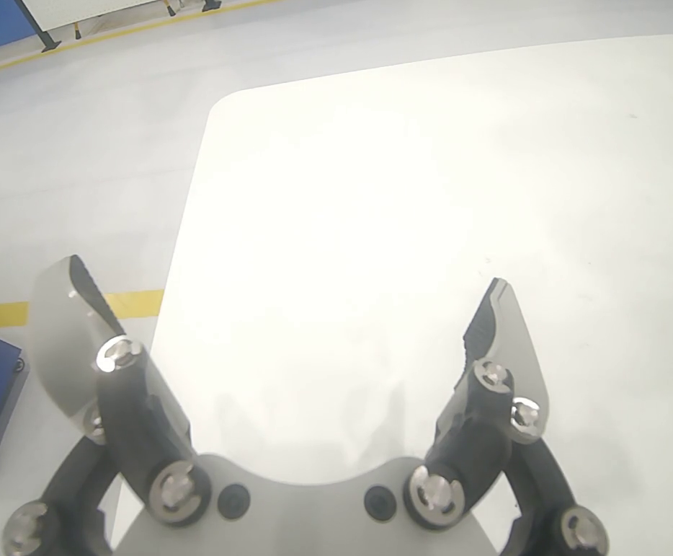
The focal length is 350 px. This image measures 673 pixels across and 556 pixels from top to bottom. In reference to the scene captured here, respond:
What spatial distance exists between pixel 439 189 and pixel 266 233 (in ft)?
0.632

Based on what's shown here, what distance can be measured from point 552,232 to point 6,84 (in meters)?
3.964

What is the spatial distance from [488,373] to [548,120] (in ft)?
1.481

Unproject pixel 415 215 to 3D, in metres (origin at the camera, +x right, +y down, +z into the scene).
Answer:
(0.081, -0.064, 0.358)

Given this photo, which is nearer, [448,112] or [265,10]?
[448,112]

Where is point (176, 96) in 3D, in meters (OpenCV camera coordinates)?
(-0.955, -1.090, 1.933)

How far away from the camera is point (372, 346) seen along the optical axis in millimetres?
286

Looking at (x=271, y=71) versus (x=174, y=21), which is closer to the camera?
(x=271, y=71)

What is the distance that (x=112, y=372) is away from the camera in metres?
0.076

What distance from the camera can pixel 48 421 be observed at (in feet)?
3.173

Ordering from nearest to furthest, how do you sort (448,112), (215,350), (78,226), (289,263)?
(215,350)
(289,263)
(448,112)
(78,226)

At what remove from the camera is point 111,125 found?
6.102 ft

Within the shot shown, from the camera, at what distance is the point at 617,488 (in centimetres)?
21.8

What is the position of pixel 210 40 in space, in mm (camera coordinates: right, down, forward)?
(-896, -1690, 2283)

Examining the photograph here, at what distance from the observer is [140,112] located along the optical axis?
1.890m

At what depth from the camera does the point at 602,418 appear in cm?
24.0

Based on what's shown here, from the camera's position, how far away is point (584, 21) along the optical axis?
1.837 metres

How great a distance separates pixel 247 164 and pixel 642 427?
0.456 meters

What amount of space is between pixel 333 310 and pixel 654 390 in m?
0.238

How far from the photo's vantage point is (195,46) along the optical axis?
2.267 meters

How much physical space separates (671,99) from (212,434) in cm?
63.0

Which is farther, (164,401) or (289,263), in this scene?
(289,263)

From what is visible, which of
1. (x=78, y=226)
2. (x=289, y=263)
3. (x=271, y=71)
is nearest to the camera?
(x=289, y=263)
